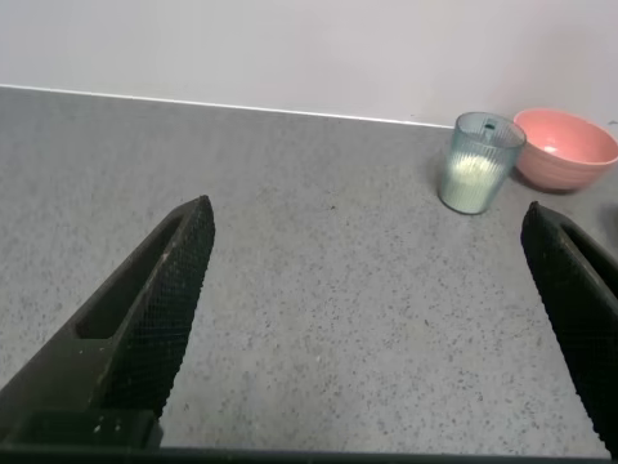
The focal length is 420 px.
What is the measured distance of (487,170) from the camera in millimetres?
477

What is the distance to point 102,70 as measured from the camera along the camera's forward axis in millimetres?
678

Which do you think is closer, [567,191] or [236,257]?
[236,257]

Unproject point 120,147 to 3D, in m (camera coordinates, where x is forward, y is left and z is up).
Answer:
(0.599, 0.265, 0.119)

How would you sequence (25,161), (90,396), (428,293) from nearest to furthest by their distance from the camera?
(90,396)
(428,293)
(25,161)

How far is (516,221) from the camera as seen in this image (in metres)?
0.532

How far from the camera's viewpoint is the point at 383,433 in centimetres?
33.1

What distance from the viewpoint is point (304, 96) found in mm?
681

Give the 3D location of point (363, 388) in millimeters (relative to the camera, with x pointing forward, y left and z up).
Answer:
(358, -48, -135)

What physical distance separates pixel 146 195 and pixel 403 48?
0.427 meters

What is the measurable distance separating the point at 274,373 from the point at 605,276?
31.0cm

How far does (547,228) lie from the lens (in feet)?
0.355

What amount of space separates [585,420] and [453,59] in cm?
51.1

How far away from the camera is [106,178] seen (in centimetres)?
54.6

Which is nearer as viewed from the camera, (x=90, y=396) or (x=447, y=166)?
(x=90, y=396)

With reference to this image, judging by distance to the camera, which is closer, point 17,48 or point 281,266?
point 281,266

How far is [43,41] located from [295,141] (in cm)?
41.8

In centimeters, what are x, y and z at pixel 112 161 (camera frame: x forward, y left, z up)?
(57.2, 26.4, 9.5)

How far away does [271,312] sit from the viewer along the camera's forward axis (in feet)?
1.342

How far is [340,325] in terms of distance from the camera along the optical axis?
1.322 feet

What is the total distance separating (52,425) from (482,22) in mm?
685

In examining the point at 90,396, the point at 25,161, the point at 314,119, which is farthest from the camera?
the point at 314,119

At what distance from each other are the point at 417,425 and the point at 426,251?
20.4 cm
